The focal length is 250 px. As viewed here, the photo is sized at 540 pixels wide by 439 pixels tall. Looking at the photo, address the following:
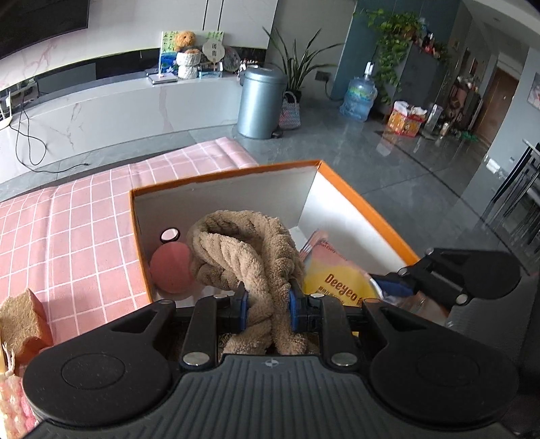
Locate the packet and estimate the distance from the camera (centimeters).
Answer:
(337, 280), 19.1 centimeters

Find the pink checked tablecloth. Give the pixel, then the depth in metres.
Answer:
[75,236], 0.273 metres

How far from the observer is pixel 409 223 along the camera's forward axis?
115.9 cm

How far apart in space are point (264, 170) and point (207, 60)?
142.6cm

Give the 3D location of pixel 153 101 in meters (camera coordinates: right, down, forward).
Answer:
(-0.637, -0.672, 1.134)

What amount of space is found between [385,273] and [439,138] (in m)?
3.471

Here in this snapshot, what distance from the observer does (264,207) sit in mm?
297

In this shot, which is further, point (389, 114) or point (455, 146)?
point (455, 146)

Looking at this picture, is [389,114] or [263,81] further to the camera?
[389,114]

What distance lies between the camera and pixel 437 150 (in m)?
2.254

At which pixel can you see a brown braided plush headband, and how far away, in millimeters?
(242, 252), 143 millimeters

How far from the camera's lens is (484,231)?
4.388 feet

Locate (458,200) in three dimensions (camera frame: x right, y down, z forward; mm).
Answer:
(1439, -196, 1533)

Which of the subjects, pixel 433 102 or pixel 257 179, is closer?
pixel 257 179

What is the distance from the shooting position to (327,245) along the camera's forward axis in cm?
21.8

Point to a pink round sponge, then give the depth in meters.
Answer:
[170, 270], 0.234 meters

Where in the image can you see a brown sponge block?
[22,322]

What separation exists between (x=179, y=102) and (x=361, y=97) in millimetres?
1611

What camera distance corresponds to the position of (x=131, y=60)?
1.084 metres

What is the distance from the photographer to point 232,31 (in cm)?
127.0

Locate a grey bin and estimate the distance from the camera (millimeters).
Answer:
[259,100], 1286 millimeters

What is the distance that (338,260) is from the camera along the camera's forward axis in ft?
0.661

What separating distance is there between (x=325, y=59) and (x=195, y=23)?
116.8 cm
